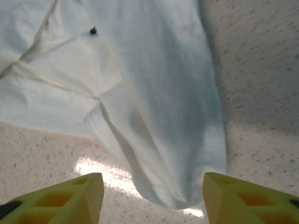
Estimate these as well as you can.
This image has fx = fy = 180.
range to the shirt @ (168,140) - 17.7 centimeters
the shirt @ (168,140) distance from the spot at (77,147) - 12.2 centimeters
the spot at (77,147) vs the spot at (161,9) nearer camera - The spot at (161,9)
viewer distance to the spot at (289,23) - 17.3 centimeters
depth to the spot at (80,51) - 20.8 centimeters
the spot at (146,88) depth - 18.1 centimeters
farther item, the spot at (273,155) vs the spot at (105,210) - The spot at (105,210)
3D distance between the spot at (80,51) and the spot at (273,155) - 23.1 centimeters
